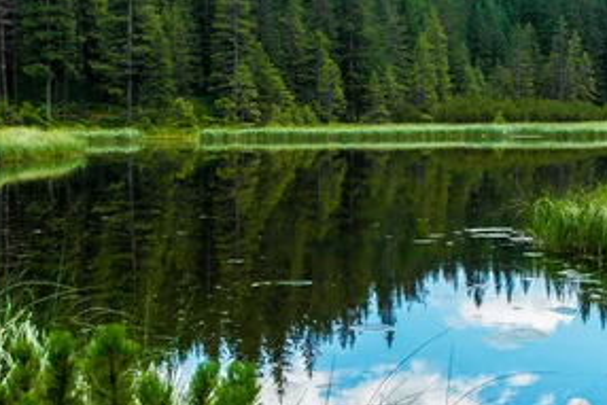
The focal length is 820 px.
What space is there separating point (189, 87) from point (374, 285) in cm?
5114

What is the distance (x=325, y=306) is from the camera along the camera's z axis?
963 cm

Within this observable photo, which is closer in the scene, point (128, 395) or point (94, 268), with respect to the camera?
point (128, 395)

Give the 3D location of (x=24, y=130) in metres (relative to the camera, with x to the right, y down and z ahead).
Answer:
(-11.17, -2.92, 33.90)

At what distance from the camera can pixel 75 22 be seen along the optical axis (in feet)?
179

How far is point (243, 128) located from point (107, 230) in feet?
124

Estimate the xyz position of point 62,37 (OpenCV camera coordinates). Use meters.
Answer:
(-15.28, -10.59, 53.37)

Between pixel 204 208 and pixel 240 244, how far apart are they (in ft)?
14.7

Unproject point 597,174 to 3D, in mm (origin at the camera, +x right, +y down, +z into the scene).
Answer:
(8683, -813, 23499)

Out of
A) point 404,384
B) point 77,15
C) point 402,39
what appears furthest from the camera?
point 402,39

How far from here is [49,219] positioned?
16.0 metres

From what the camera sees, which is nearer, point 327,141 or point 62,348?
point 62,348

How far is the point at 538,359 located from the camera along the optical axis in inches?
303

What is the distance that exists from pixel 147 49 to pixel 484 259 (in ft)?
146

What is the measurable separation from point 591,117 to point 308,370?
62.7m

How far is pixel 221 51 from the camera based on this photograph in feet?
191

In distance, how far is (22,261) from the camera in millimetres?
11755

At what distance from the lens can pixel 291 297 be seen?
9.97m

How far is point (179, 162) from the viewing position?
32.0 metres

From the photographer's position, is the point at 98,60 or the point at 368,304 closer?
the point at 368,304

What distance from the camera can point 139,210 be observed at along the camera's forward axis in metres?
17.5

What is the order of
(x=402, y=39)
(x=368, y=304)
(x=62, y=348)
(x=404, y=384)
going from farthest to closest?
(x=402, y=39), (x=368, y=304), (x=404, y=384), (x=62, y=348)

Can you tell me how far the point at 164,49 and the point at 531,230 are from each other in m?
43.9
